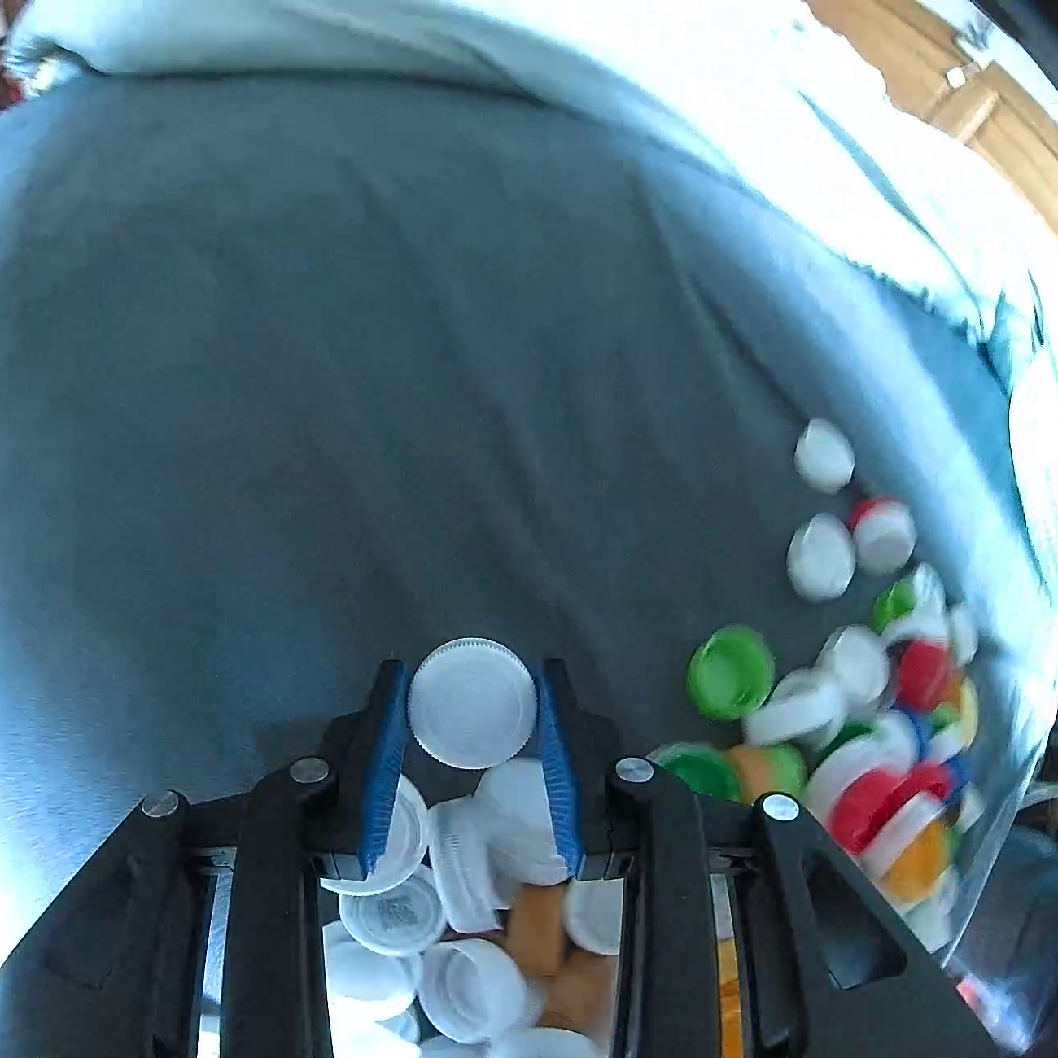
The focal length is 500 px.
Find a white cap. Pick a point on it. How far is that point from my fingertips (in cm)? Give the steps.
Where the fingertips would meet: pixel (464, 682), depth ~ 13.1 cm
White cap: pixel (471, 704), depth ~ 11.0 cm
Forward = object depth - fingertip depth = 11.0 - 13.1 = -2.1 cm
Right of the fingertips ~ 0.2 cm
Down from the fingertips ~ 0.0 cm
Straight-line distance = sqrt(forward**2 + right**2 + down**2) = sqrt((-2.1)**2 + 0.2**2 + 0.0**2) = 2.1 cm
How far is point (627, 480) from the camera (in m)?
0.235
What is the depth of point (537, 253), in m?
0.259
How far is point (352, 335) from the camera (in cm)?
22.5
